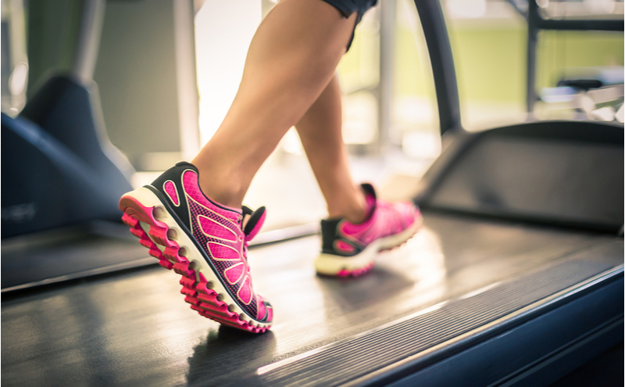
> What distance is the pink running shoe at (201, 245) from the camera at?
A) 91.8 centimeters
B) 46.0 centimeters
A) 91.8 centimeters
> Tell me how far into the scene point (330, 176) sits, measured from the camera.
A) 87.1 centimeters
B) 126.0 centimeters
B) 126.0 centimeters
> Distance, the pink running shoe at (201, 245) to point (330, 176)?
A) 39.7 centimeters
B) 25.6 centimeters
A) 39.7 centimeters
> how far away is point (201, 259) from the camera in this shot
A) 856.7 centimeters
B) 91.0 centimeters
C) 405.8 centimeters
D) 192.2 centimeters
B) 91.0 centimeters
